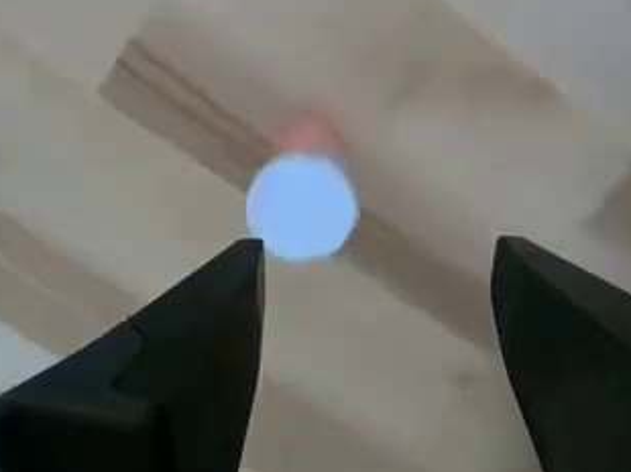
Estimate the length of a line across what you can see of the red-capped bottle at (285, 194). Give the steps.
Actual size: about 2.6 cm
Edge pixels: (248, 206), (349, 176)
Size in pixels = sqrt((349 - 248)^2 + (206 - 176)^2) = 105 px
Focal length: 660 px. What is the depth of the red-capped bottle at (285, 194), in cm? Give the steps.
Depth = focal length * actual size / size in pixels = 660 * 2.6 / 105 = 16.3 cm
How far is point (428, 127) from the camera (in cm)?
22.0
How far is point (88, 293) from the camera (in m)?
0.233
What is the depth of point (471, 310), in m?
0.237
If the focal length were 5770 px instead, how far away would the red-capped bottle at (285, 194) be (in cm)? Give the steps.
Depth = focal length * actual size / size in pixels = 5770 * 2.6 / 105 = 142.9 cm
